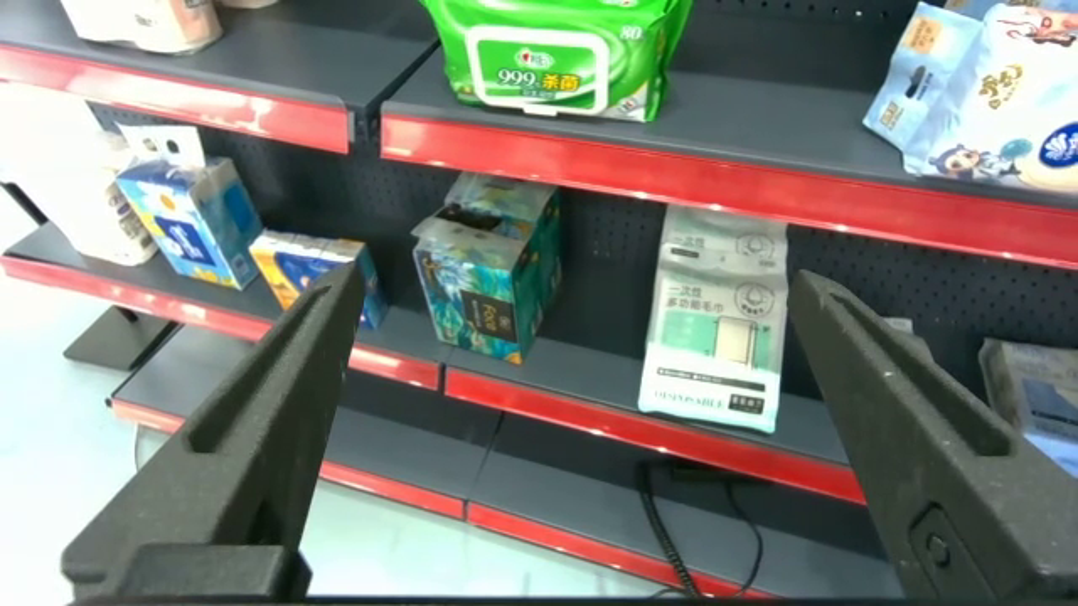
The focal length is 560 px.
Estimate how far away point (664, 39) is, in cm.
42.4
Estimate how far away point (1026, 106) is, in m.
0.354
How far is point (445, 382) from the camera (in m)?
0.767
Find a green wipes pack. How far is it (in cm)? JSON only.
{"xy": [548, 59], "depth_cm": 42.8}
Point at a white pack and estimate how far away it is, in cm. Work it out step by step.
Pixel: (721, 312)
Opposite edges: (652, 310), (783, 328)
Size in pixels = sqrt((783 - 652)^2 + (328 - 310)^2) = 132 px
Actual size: about 16.7 cm
Depth = focal length * actual size / size in pixels = 560 * 16.7 / 132 = 70.8 cm
